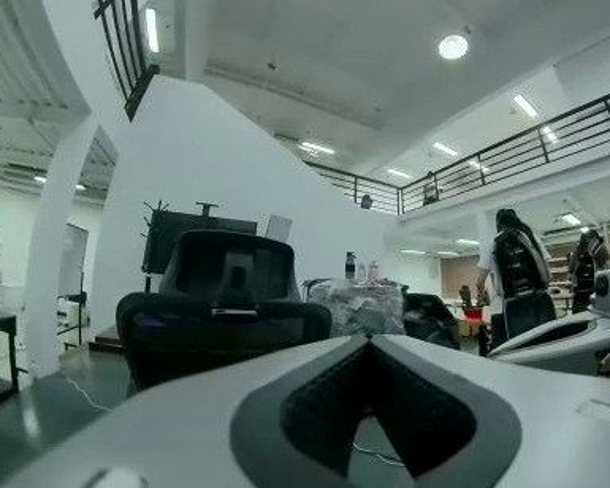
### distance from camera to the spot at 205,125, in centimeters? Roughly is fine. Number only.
300

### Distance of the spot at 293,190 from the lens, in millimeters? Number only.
3376

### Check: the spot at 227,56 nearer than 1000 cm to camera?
Yes

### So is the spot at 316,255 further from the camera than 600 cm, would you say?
No

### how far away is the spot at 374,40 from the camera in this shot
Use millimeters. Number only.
3956

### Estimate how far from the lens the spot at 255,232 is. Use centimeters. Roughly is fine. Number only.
289

